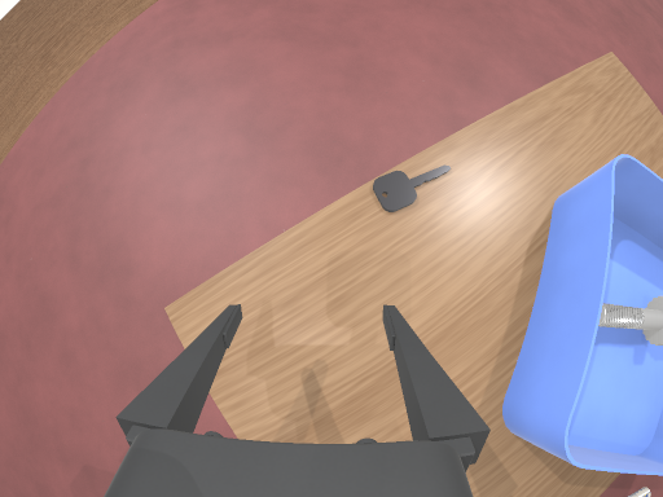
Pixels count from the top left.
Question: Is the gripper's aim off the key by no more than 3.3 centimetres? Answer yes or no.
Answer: no

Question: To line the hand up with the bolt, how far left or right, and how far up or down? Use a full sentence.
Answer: Getting the TCP in line with the bolt takes 21.9 centimetres right and 2.5 centimetres down.

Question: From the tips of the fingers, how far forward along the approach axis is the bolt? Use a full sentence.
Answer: Moving straight along its axis, the tool tip reaches the level of the bolt after 0.9 centimetres.

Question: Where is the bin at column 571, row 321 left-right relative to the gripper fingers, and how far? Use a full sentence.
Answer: The sideways correction needed to align the end effector with the bin is 13.8 centimetres right.

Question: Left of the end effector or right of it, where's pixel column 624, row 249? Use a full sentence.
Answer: In the photo, pixel column 624, row 249 is found to the right of the gripper.

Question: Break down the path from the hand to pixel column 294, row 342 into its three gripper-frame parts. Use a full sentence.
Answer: Seen from the gripper's frame, the fingertips reach pixel column 294, row 342 by moving 1.3 centimetres left, 4.1 centimetres down and 3.5 centimetres forward.

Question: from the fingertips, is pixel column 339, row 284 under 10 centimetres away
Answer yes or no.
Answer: yes

